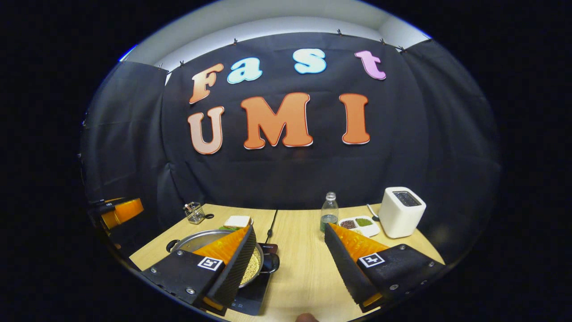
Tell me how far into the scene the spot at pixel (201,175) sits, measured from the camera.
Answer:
31.1 inches
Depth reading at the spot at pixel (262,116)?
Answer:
26.9 inches
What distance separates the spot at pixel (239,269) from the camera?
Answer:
3.1 inches
